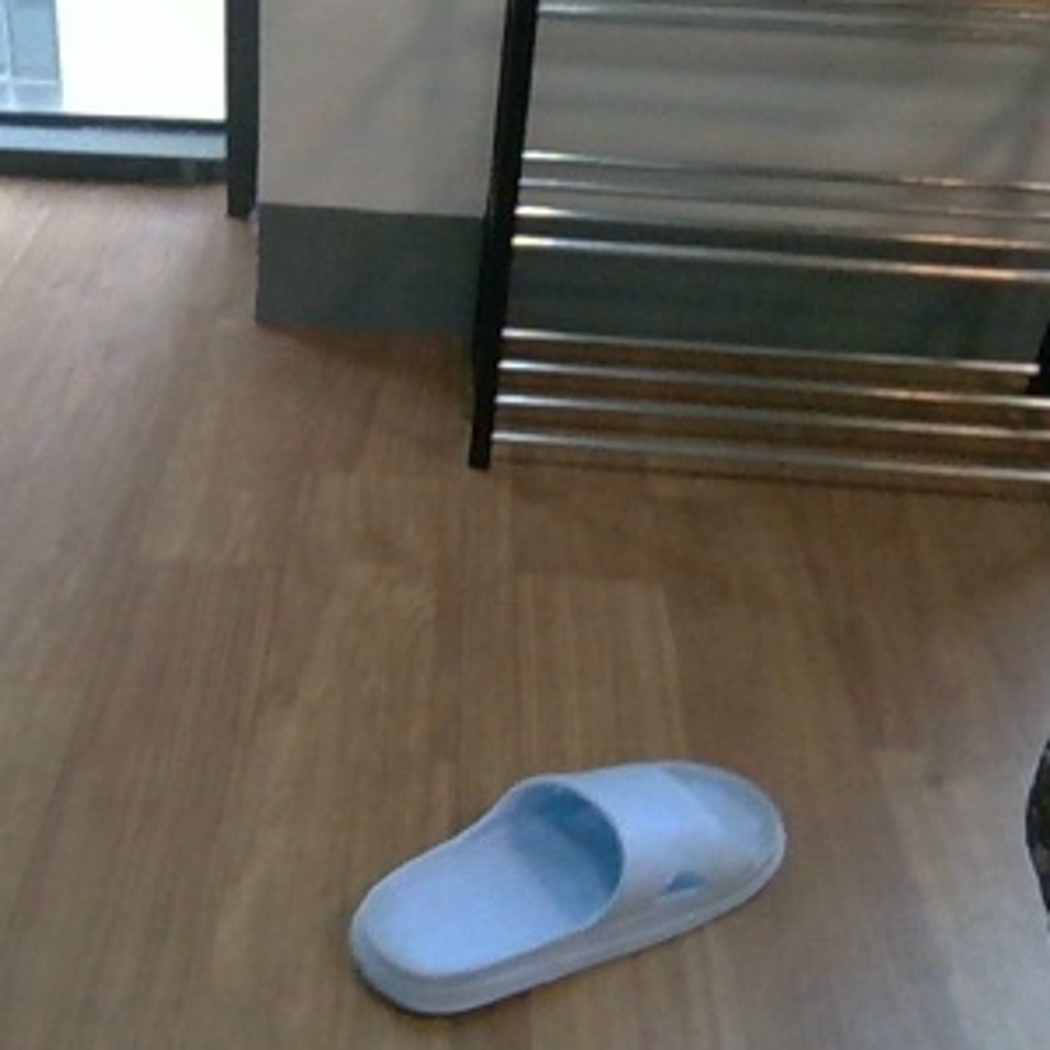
the slipper width across: 9.8 centimetres.
the slipper/the shoe rack closer to camera: The slipper.
distance from the slipper at pixel (586, 869) to the shoe rack at pixel (561, 390): 57.1 centimetres.
